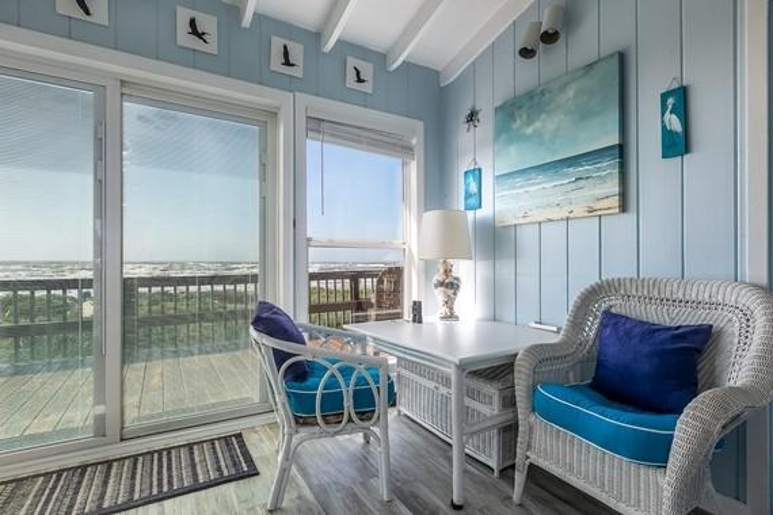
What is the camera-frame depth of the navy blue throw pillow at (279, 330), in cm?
171.3
